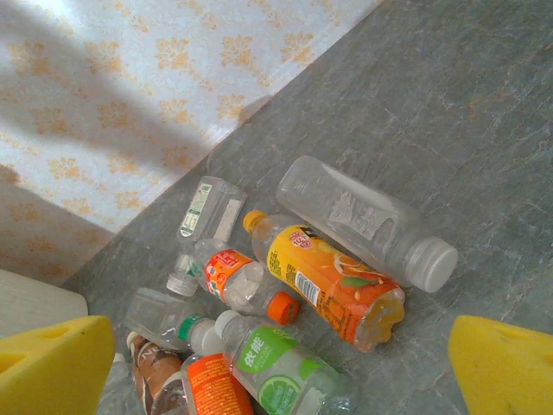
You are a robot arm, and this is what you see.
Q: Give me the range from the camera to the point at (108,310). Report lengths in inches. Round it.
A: It's roughly 24 inches from the lens.
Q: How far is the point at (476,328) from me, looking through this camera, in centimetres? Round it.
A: Maybe 8 centimetres.
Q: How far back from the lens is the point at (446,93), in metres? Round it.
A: It's 0.37 metres away.
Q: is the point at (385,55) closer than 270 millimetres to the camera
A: Nope
